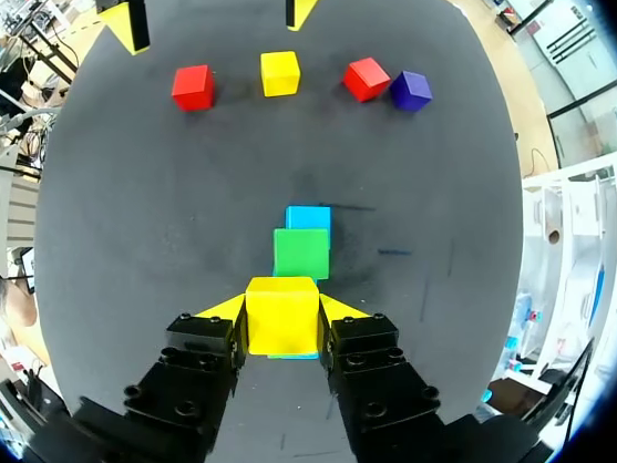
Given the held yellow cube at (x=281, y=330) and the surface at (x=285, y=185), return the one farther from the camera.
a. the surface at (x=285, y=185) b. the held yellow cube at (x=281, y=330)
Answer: a
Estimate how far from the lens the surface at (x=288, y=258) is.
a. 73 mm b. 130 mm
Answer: b
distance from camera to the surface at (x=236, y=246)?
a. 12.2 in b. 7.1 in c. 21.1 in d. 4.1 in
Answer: b
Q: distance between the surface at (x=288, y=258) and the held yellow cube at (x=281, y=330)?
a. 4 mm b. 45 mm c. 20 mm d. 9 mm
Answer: b
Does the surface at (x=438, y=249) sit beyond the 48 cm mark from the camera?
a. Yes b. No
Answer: b
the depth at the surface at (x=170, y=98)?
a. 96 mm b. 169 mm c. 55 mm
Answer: b
